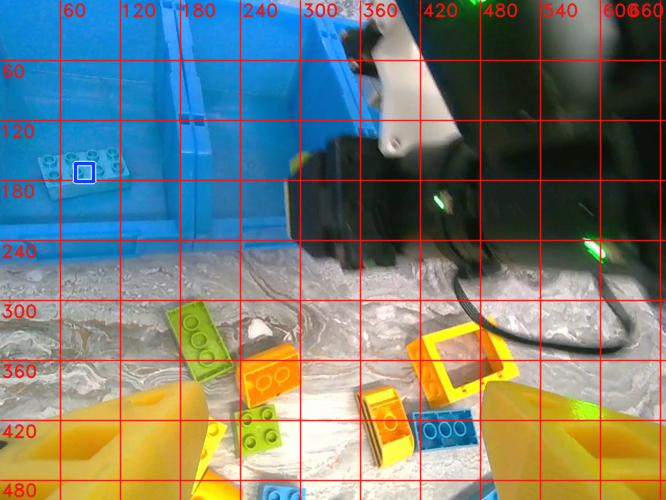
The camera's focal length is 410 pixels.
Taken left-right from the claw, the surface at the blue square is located 8.7 in to the left.
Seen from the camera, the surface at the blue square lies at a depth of 13.5 in.
